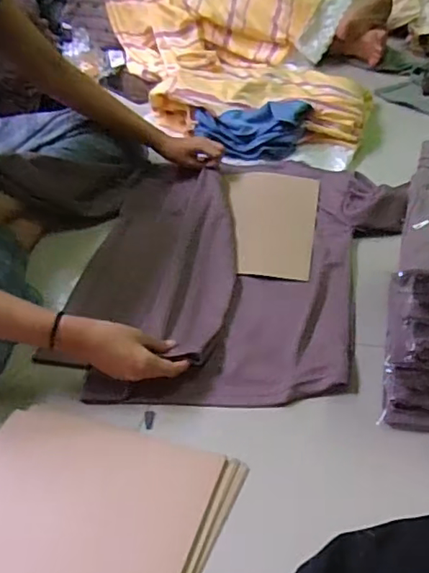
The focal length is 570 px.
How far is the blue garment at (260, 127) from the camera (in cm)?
107.5
